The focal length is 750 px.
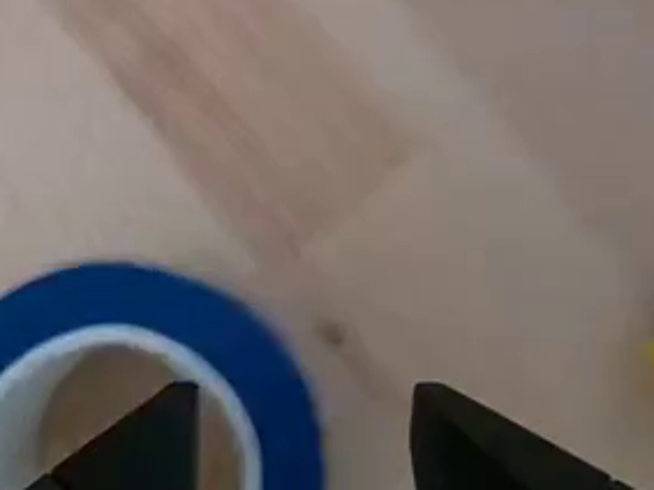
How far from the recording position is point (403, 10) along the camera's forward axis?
139mm

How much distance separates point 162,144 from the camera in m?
0.135

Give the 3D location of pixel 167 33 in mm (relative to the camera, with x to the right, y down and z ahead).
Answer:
(-30, -39, 137)

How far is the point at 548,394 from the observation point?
13.3 cm

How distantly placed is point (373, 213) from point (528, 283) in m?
0.029

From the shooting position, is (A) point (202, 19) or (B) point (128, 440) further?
(A) point (202, 19)

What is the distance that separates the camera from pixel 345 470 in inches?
5.12

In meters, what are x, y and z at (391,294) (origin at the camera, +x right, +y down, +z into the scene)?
(0.011, 0.009, 0.133)

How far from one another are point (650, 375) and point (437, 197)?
47 millimetres

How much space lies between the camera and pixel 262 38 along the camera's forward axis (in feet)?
0.451

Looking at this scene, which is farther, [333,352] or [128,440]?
[333,352]

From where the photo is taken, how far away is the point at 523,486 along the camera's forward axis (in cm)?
7.5

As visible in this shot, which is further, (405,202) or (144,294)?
(405,202)

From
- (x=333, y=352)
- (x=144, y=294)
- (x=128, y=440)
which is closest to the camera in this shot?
(x=128, y=440)

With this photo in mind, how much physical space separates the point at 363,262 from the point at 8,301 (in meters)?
0.060

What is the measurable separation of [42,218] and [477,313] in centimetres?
8.0

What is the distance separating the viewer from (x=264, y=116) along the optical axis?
0.136 m

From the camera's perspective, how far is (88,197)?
0.133m

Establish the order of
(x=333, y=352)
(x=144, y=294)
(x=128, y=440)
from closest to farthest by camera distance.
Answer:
1. (x=128, y=440)
2. (x=144, y=294)
3. (x=333, y=352)

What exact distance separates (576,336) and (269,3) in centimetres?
8.0

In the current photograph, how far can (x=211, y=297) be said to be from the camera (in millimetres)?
110

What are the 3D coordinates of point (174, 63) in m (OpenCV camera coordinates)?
(-0.028, -0.033, 0.137)
